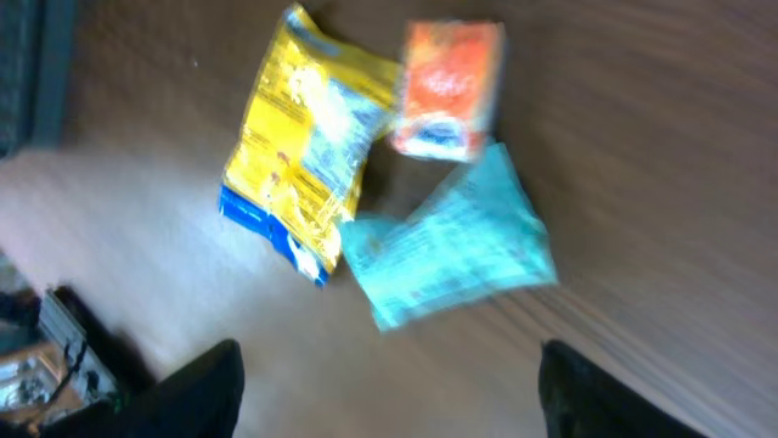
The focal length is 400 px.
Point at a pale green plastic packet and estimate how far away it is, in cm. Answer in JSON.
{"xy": [435, 260], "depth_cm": 21.4}
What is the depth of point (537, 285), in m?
0.234
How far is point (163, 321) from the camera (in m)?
0.416
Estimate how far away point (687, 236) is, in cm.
19.8
